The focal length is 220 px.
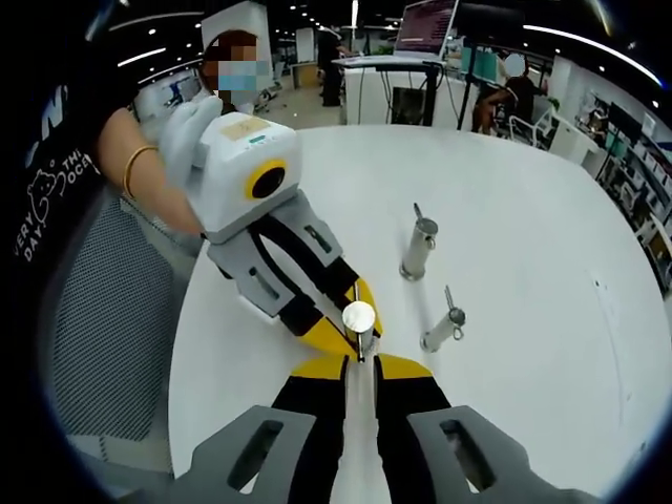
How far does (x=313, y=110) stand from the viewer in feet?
9.179

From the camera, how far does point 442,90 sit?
4.543 feet

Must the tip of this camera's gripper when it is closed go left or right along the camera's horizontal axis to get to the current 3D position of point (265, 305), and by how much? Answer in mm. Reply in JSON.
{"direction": "left", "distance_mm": 57}

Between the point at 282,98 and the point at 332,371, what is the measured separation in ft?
16.660

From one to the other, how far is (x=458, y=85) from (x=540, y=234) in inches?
72.76

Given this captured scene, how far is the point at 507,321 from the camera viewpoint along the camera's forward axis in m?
0.176

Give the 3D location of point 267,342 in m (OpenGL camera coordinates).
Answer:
(-0.073, -0.077, -0.176)

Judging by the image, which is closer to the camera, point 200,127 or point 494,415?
point 200,127

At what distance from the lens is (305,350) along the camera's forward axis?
17.3cm

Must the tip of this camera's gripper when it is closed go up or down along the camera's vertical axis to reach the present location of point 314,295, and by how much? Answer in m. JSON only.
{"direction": "up", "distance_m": 0.025}

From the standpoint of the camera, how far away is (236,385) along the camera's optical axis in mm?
150

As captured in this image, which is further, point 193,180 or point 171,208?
point 171,208

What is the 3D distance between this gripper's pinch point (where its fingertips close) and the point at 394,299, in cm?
8.5

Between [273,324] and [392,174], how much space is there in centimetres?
26.8

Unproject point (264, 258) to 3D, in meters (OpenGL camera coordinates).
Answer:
(-0.056, -0.002, -0.138)

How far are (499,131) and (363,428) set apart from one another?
2.374 meters

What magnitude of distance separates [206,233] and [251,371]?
4.80 inches

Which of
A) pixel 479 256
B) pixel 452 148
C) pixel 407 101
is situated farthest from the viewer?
pixel 407 101

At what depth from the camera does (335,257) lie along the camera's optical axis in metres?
0.162

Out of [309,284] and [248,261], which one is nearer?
[248,261]

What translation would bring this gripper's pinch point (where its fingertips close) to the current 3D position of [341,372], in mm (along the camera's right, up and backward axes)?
(-8, 10, 36)

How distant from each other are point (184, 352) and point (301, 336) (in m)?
0.149

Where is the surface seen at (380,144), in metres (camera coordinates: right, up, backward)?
(0.059, 0.218, -0.393)

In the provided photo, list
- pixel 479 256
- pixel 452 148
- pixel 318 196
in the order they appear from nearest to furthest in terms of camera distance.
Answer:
pixel 479 256 → pixel 318 196 → pixel 452 148

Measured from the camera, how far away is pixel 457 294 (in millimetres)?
199

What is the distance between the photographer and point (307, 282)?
21.4cm

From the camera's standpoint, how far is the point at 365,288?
165mm
